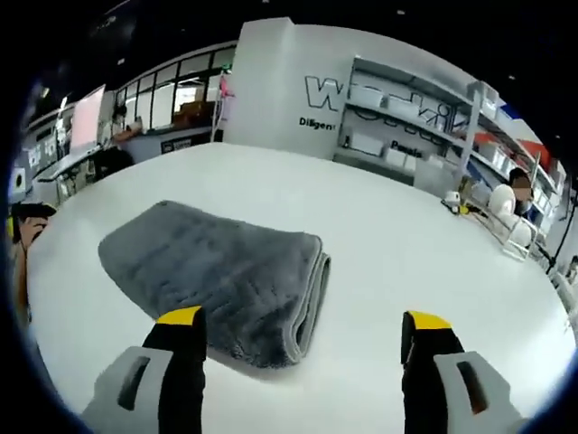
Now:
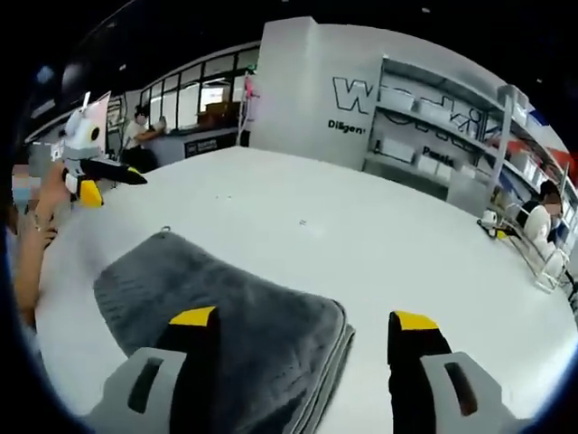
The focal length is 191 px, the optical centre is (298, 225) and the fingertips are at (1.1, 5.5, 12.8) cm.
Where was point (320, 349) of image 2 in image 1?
[305, 262]
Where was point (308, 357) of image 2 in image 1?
[296, 265]
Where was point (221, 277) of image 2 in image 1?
[220, 225]
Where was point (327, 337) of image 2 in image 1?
[309, 253]
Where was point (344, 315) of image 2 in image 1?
[320, 242]
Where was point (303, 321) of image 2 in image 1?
[289, 243]
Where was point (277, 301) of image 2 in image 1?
[268, 234]
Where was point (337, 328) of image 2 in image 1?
[315, 249]
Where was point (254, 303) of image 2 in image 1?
[249, 237]
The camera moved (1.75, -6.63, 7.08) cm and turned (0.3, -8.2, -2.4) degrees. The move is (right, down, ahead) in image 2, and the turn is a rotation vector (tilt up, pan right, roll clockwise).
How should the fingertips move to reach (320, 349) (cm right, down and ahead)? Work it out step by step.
In image 1: (305, 262)
Lens distortion: too large to triangulate
Estimated depth ≈ 14.4 cm
Right of the camera ≈ 2.0 cm
Down from the camera ≈ 11.0 cm
From the fingertips = (right, down, depth) - fingertips = (2.0, 11.0, 14.4) - (1.1, 5.5, 12.8) = (0.9, 5.5, 1.6) cm
Between the fingers? no
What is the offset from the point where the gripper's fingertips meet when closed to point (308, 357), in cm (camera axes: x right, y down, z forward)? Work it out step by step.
In image 1: (296, 265)
Lens distortion: too large to triangulate
Estimated depth ≈ 13.7 cm
Right of the camera ≈ 0.9 cm
Down from the camera ≈ 11.4 cm
From the fingertips = (right, down, depth) - fingertips = (0.9, 11.4, 13.7) - (1.1, 5.5, 12.8) = (-0.2, 5.9, 0.9) cm
Between the fingers? no
